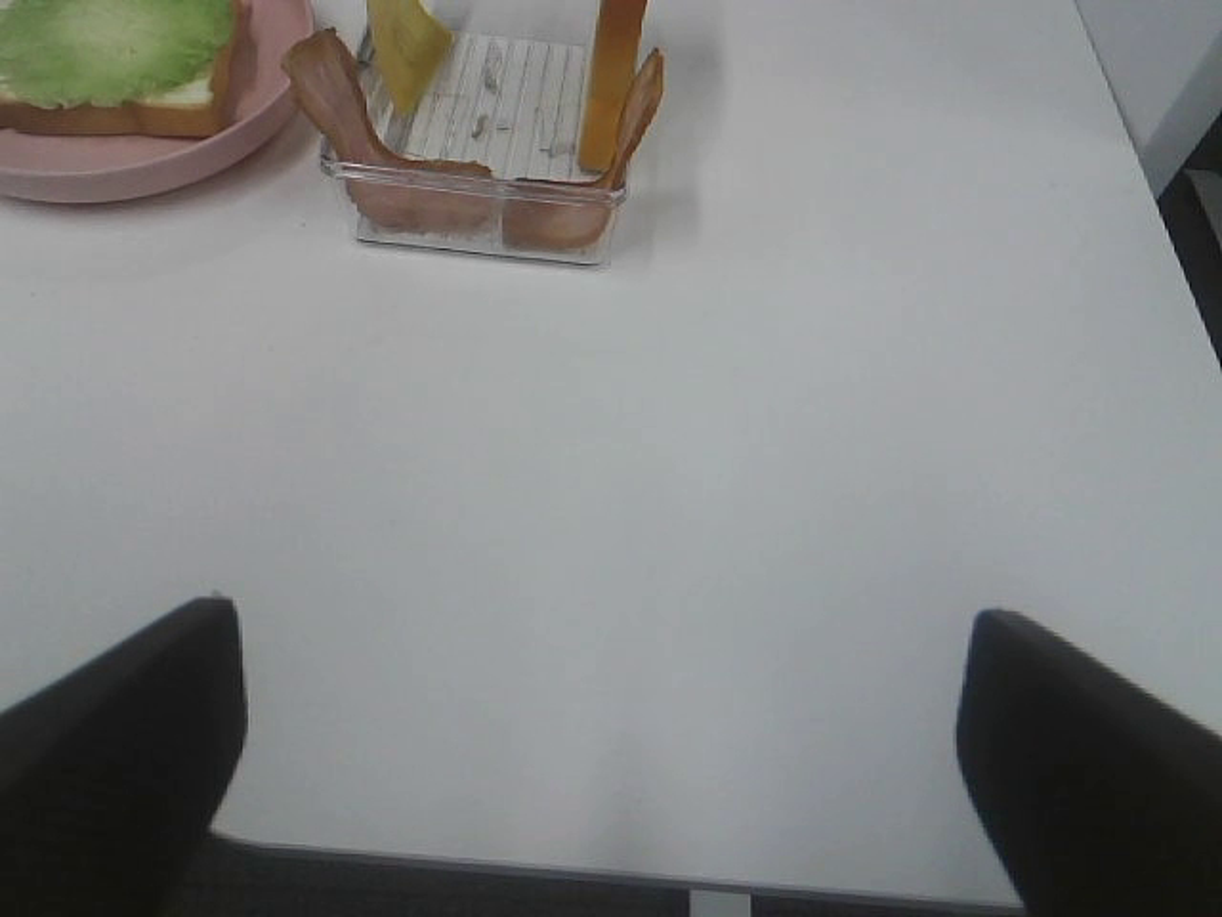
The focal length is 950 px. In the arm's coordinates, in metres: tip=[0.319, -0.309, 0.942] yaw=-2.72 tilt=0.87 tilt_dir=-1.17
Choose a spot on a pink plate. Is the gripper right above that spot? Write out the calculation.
Pink plate: pixel (65, 170)
Spot straight below the gripper: (576, 840)
Offset right in the picture ≈ -0.223 m
Offset up in the picture ≈ 0.265 m
Picture right, in the arm's axes = (cos(yaw), sin(yaw)) = (cos(-2.72), sin(-2.72)) = (-0.912, -0.409)
Picture up, in the arm's axes = (-sin(yaw), cos(yaw)) = (0.409, -0.912)
Move = offset right × picture right + offset up × picture up = -0.223 × (-0.912, -0.409) + 0.265 × (0.409, -0.912) = (0.312, -0.150) m
New position = tip + move = (0.319, -0.309) + (0.312, -0.150) = (0.631, -0.459) m
Length of the move = √(0.312² + (-0.150)²) = 0.346 m
Lined up (within 0.02 m)? 0.346 ≥ 0.02, so no
